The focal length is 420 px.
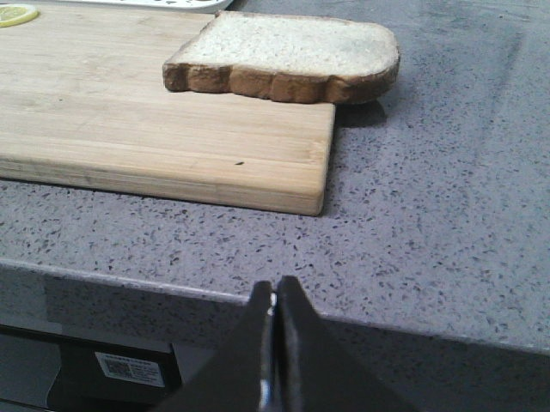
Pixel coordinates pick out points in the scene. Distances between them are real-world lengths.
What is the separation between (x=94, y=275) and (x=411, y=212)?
0.142 metres

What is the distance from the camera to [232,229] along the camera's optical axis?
190mm

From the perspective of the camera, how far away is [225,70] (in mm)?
251

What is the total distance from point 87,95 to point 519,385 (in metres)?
0.261

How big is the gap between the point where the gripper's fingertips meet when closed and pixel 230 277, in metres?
0.055

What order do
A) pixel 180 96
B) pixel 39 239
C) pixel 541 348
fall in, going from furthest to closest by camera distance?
pixel 180 96, pixel 39 239, pixel 541 348

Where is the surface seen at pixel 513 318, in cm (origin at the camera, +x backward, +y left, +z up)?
(-15.5, -8.8, -4.4)

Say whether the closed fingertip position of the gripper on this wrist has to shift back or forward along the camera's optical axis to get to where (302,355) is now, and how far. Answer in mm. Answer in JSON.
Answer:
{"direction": "back", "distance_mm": 41}

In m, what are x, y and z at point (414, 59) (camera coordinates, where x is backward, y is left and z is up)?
(-0.350, -0.117, 0.112)

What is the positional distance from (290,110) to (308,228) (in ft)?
0.275

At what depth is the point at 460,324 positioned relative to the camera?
0.153 meters

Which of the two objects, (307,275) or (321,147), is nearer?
(307,275)

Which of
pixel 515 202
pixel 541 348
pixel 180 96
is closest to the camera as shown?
pixel 541 348

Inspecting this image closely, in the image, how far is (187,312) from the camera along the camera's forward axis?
0.552 ft

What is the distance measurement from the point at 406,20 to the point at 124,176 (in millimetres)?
352

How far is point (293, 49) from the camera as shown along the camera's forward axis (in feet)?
0.892

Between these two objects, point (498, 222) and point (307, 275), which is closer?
point (307, 275)

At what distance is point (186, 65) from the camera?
252mm

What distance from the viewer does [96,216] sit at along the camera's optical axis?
0.197 meters

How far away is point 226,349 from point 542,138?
25.1 centimetres

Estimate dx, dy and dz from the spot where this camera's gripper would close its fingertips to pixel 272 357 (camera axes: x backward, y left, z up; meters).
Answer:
(0.031, 0.003, 0.000)

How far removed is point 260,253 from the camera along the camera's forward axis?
179mm

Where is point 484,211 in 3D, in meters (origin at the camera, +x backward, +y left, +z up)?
(-0.202, -0.100, -0.007)

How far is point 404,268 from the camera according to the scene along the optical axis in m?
0.173

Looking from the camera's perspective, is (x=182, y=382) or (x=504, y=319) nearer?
(x=504, y=319)

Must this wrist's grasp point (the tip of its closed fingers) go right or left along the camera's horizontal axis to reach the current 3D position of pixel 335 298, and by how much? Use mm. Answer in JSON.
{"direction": "right", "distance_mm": 21}
